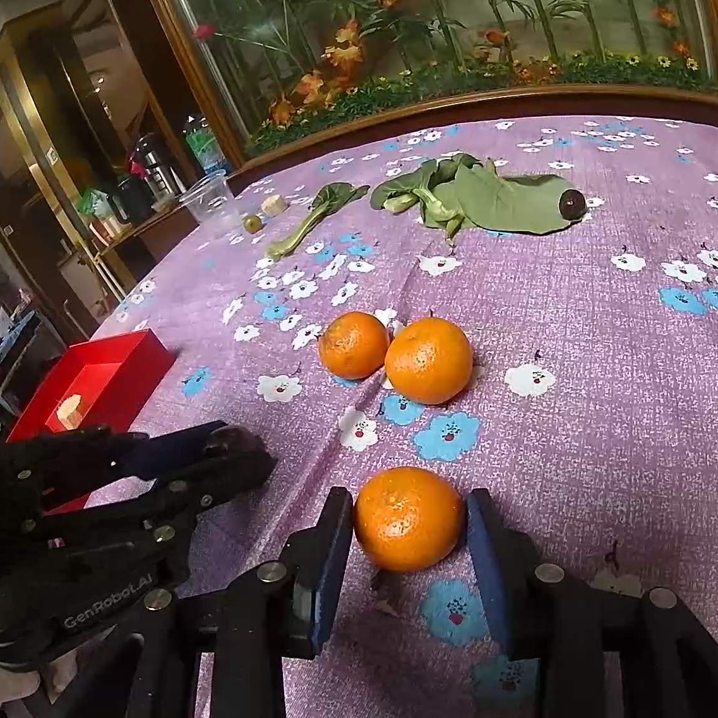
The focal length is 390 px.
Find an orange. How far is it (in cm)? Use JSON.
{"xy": [410, 518], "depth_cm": 10.6}
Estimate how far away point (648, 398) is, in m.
0.133
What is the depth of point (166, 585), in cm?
8.6
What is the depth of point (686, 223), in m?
0.200
